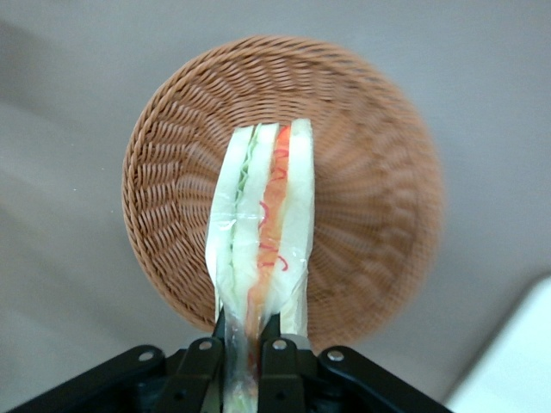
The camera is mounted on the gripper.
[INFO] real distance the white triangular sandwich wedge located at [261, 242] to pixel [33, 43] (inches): 15
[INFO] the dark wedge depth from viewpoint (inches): Dark wedge not found
